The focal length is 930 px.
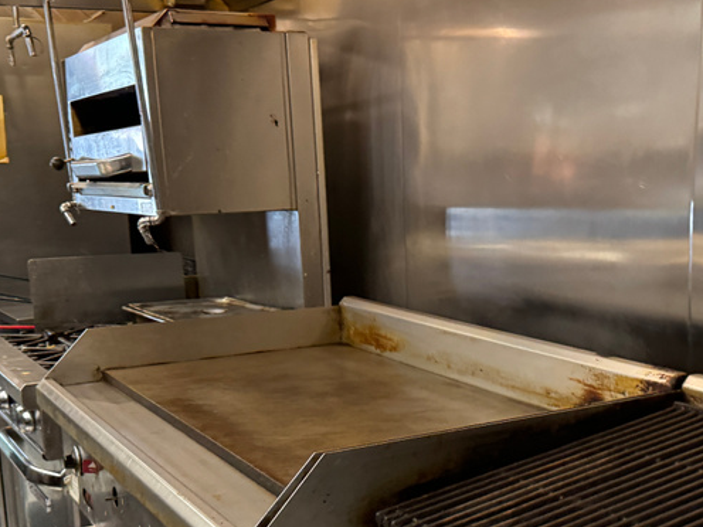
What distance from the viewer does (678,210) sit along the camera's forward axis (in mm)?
1795

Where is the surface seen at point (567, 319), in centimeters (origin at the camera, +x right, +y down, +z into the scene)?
(50, 13, 210)

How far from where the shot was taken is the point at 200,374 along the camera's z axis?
2.23 metres

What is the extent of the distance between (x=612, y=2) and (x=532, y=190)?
18.1 inches

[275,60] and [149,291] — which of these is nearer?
[275,60]

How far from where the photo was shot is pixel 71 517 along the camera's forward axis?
2932mm

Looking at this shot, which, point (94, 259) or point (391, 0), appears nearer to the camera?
point (391, 0)

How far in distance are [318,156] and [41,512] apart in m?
1.47

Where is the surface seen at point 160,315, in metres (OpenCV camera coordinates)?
(-0.60, 0.17, 3.06)

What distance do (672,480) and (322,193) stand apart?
1.79 meters

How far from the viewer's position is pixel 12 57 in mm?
3900

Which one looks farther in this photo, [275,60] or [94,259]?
[94,259]

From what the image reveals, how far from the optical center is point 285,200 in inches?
110

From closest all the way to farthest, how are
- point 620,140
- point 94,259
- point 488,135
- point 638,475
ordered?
point 638,475
point 620,140
point 488,135
point 94,259

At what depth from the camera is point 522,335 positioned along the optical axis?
224 centimetres

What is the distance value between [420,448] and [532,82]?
3.86ft

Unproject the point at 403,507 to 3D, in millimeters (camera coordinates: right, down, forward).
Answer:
(70, 334, 1246)

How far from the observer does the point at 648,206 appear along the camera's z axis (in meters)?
1.87

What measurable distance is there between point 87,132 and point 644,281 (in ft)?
6.92

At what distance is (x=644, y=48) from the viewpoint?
1.87 metres

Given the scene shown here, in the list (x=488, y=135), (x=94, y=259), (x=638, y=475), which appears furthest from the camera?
(x=94, y=259)

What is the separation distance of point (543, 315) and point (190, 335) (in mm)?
903

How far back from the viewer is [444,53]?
8.32 ft
